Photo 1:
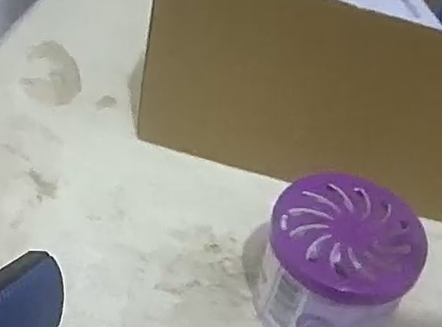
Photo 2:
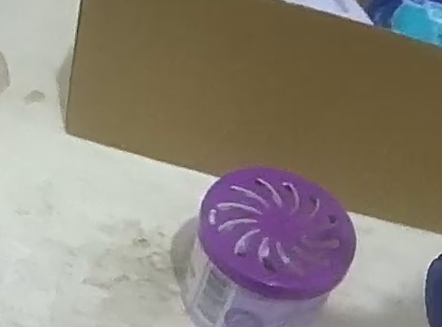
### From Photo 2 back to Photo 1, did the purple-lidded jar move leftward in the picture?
no

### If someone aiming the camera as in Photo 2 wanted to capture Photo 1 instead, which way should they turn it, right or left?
left

